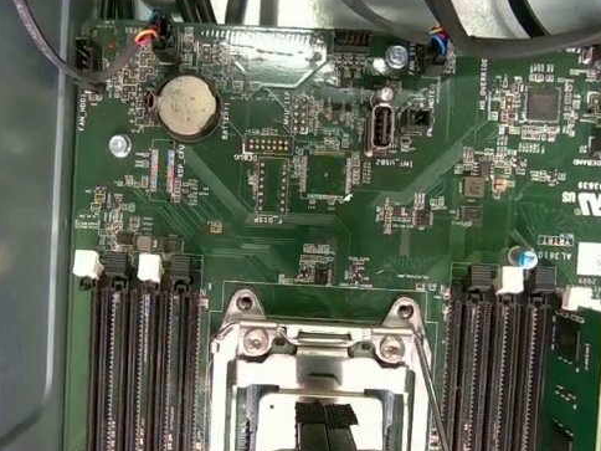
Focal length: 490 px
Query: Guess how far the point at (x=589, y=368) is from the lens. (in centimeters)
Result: 14.5 centimeters.
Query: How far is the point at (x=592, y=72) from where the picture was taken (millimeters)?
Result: 172 millimeters, roughly.
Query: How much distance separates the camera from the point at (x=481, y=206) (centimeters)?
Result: It's 17.2 centimeters away.
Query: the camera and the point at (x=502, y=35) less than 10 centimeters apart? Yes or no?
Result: no
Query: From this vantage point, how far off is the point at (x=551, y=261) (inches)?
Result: Around 6.8 inches.
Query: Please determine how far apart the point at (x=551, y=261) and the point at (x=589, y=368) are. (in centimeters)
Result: Just about 4.1 centimeters.
